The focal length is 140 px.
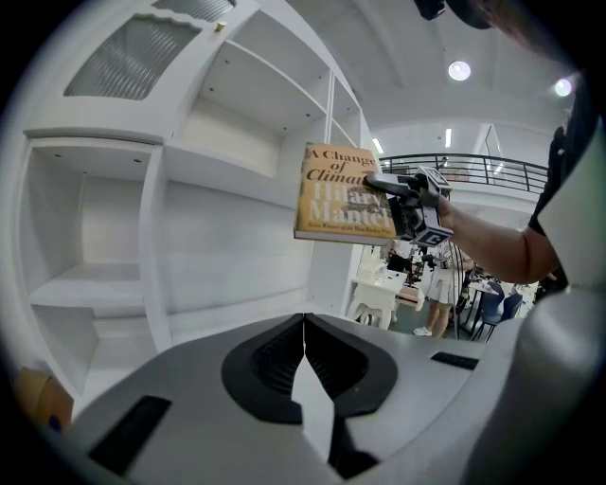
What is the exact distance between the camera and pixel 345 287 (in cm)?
68.4

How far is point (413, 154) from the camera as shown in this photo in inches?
129.88

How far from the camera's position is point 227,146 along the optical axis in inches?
16.04

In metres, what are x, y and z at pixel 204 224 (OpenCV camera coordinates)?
(-0.320, -0.065, 0.417)

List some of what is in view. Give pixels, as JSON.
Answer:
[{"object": "book", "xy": [336, 193]}]

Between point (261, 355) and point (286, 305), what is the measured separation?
0.707 m

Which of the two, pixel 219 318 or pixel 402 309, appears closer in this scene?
pixel 219 318

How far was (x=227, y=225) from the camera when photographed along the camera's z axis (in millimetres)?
474

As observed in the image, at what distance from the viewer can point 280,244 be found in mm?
659

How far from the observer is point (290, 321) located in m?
0.092

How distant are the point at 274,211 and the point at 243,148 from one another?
28.2cm

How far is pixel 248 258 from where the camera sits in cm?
55.0

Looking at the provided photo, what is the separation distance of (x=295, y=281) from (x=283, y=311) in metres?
0.168

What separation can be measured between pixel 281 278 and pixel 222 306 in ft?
0.983

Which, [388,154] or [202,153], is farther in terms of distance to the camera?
[388,154]

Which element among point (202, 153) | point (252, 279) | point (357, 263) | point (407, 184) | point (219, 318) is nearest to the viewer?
point (202, 153)

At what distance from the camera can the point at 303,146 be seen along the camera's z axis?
0.469 meters

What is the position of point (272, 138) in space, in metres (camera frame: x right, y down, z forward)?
(-0.128, -0.446, 0.522)
